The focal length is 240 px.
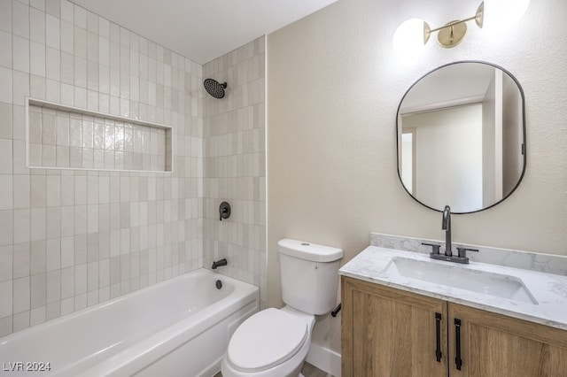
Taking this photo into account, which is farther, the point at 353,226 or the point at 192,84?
the point at 192,84

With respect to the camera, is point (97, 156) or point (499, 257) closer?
point (499, 257)

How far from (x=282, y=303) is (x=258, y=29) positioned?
213 centimetres

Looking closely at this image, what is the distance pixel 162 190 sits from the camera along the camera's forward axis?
81.4 inches

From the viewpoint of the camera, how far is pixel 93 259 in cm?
168

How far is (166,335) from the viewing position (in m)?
1.31

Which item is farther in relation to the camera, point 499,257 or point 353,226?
point 353,226

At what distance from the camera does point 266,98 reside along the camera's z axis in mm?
1905

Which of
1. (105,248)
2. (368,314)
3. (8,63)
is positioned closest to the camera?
(368,314)

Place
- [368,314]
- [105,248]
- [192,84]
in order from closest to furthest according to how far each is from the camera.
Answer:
[368,314] → [105,248] → [192,84]

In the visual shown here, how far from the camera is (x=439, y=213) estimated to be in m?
1.26

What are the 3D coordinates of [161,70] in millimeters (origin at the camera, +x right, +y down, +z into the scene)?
(-1045, -1015, 2043)

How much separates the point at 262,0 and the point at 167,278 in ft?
7.45

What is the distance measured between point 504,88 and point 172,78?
2321 mm

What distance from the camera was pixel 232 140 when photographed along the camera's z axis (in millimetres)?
2109

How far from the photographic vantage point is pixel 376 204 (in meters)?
1.44

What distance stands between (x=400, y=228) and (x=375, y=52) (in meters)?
1.05

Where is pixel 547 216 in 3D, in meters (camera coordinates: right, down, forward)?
(1.16, 0.12, 1.04)

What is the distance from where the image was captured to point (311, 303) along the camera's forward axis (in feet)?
4.96

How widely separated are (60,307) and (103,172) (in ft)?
3.02

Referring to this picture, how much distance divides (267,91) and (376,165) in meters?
1.05

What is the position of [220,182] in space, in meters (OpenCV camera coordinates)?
(-0.59, -0.05, 2.22)

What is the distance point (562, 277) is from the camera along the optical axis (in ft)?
3.21
